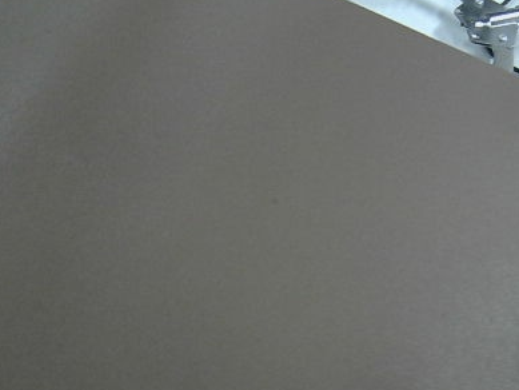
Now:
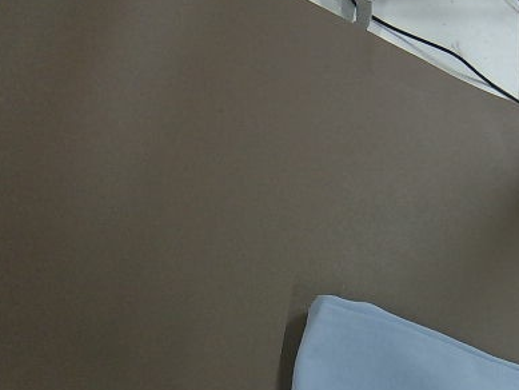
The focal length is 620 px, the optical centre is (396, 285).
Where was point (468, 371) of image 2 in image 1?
out of view
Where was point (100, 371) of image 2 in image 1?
out of view
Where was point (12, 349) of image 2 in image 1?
out of view
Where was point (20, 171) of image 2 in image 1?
out of view
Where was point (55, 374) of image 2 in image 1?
out of view
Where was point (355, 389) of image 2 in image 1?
out of view
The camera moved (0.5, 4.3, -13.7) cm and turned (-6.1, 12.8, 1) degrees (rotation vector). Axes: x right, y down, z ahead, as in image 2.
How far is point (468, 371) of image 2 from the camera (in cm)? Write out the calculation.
In image 1: out of view, so can't triangulate
Depth by eye ≈ 35.2 cm
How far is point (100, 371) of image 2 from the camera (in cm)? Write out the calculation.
In image 1: out of view, so can't triangulate
Depth by eye ≈ 26.0 cm
